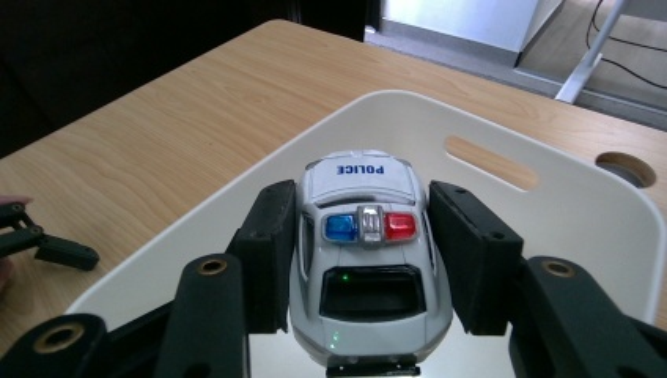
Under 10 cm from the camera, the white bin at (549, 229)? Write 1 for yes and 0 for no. 0
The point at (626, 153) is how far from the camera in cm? 34.0 cm.
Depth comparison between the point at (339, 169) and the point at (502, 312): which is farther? The point at (339, 169).
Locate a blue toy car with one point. The camera can't see the blue toy car from here.
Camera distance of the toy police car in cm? 8.4 cm.
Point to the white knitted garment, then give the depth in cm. I'd need a view that shows the white knitted garment, and this one doesn't.
